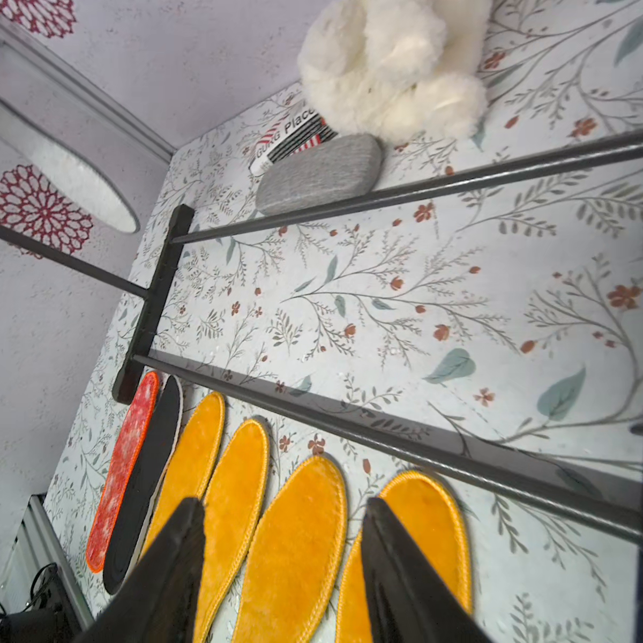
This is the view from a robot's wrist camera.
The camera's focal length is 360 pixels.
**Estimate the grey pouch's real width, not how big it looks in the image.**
approximately 6.0 centimetres

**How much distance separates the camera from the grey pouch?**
approximately 34.4 centimetres

